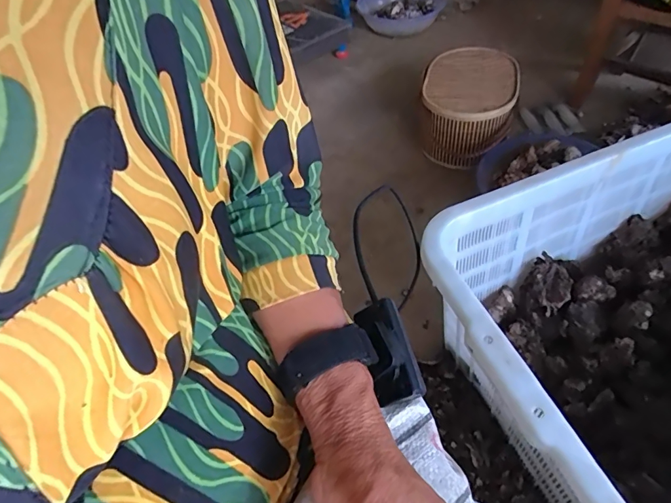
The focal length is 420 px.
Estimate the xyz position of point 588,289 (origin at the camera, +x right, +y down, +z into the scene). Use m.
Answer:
(0.406, 0.060, 0.646)

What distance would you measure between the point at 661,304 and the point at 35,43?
0.765 m

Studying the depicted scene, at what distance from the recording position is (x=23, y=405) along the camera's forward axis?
0.148m

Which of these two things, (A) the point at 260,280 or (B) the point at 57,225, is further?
(A) the point at 260,280

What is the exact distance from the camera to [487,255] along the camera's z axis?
24.26 inches

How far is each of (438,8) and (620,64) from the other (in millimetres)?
708

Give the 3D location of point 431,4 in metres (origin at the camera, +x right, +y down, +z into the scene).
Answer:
(0.346, -0.882, 1.488)

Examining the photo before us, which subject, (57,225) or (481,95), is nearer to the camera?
(57,225)

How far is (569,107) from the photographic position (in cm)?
111.4

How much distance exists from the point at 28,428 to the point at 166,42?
0.495 feet

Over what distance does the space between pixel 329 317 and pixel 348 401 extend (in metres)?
0.053

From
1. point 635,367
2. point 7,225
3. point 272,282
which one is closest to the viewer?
point 7,225

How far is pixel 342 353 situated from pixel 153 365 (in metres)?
0.111

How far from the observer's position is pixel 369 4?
60.31 inches

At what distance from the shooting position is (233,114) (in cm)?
24.0

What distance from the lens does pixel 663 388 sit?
0.567 meters

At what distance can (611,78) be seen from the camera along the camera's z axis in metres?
1.143

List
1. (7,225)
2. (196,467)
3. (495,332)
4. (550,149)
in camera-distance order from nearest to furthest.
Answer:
(7,225)
(196,467)
(495,332)
(550,149)

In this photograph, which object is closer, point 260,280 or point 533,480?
point 260,280

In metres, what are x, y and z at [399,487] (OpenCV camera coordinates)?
(0.032, 0.116, 0.206)

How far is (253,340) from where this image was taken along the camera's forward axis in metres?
0.268

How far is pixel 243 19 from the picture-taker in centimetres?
20.9

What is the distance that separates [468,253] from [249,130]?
430mm
